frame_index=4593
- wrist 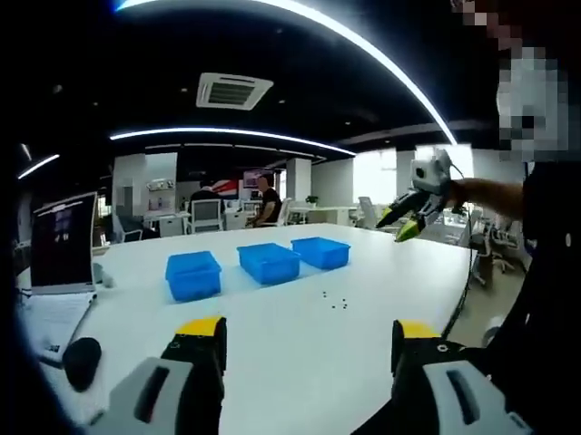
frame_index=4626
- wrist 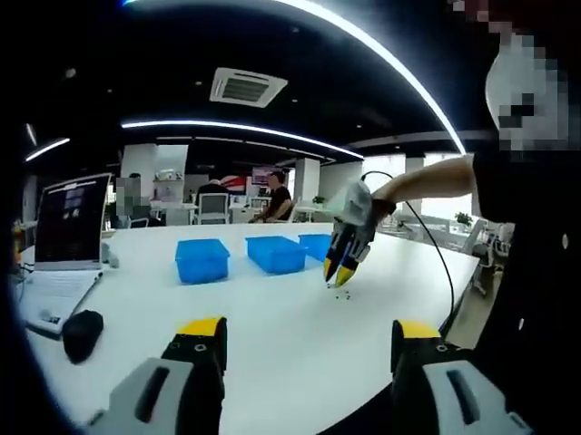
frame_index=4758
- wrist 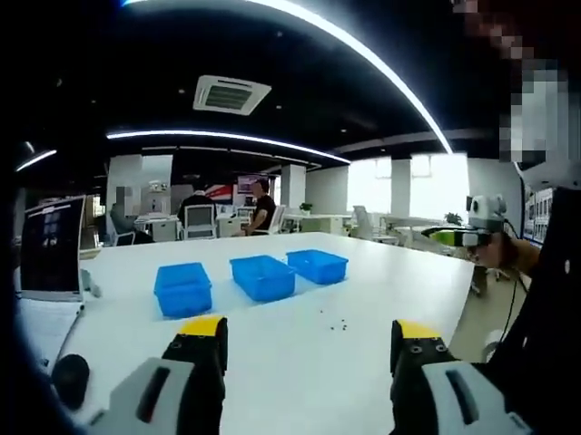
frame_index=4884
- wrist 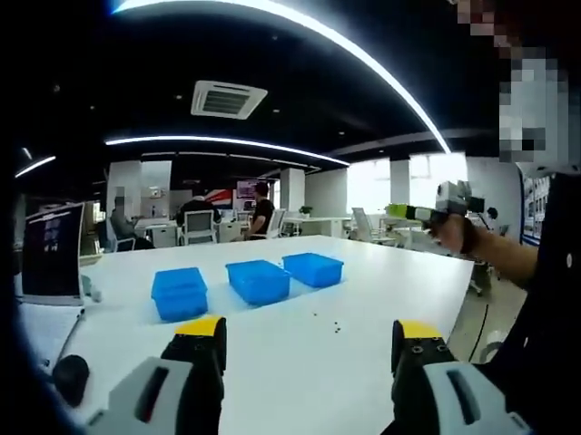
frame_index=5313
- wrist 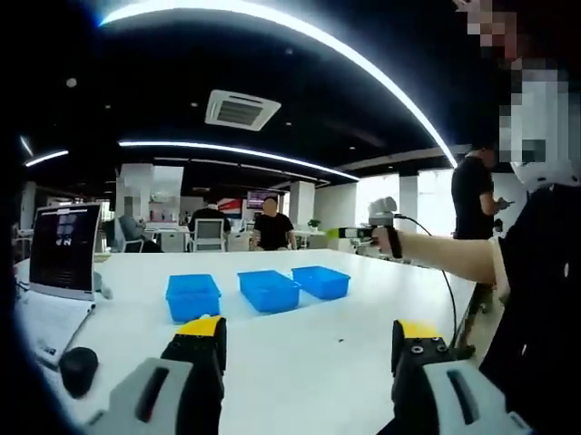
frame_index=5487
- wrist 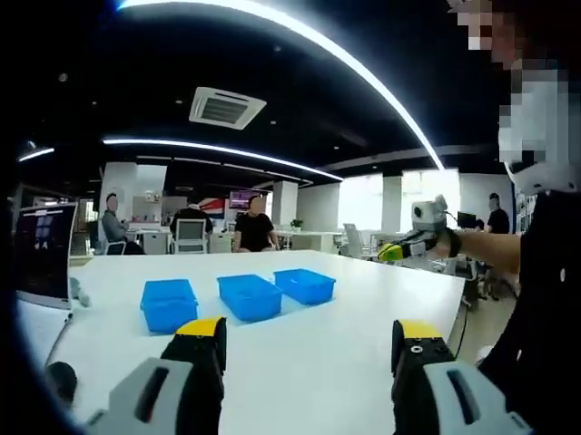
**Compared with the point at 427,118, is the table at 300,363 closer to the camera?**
yes

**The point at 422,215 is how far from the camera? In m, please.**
~0.35 metres

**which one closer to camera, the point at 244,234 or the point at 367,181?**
the point at 244,234

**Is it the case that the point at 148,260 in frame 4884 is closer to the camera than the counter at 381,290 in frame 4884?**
no

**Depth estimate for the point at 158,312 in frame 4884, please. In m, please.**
~0.27 metres

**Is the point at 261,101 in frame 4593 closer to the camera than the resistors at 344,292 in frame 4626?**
no

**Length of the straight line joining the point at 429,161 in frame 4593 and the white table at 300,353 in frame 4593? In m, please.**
~0.36 metres

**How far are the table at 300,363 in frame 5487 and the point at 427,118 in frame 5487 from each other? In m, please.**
~3.29 metres

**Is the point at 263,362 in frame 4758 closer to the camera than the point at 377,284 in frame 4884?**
yes

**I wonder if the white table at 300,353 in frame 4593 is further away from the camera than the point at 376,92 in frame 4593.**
no

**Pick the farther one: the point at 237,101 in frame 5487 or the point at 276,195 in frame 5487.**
the point at 276,195 in frame 5487

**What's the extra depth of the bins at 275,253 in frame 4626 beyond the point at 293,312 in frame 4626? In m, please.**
~0.15 metres

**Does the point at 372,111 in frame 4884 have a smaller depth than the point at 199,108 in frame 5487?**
no

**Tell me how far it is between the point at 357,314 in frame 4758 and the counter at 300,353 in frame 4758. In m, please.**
~0.16 metres

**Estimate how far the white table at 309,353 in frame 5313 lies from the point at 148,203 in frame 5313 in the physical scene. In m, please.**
~4.28 metres

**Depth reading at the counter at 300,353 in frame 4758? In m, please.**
~0.23 metres

